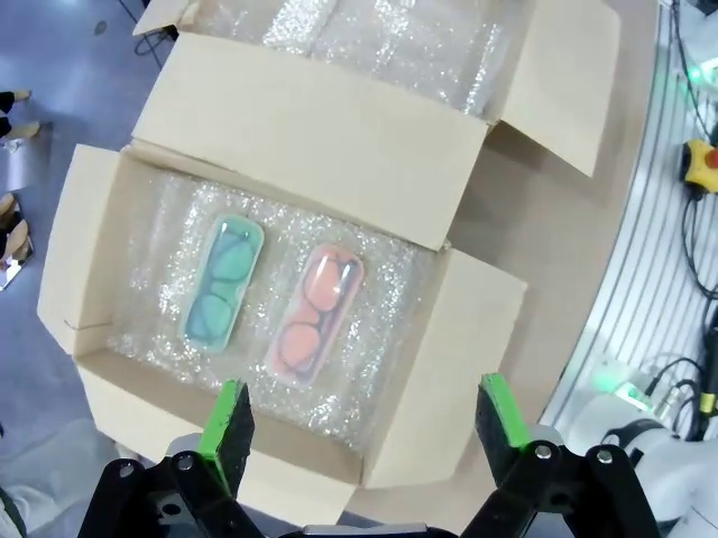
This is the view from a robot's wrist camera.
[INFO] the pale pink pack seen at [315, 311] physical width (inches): 2.4
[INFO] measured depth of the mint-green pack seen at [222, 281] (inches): 18.2
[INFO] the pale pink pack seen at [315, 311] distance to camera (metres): 0.458
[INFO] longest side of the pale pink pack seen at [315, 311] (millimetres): 169
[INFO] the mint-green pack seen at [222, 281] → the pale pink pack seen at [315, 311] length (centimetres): 11.6
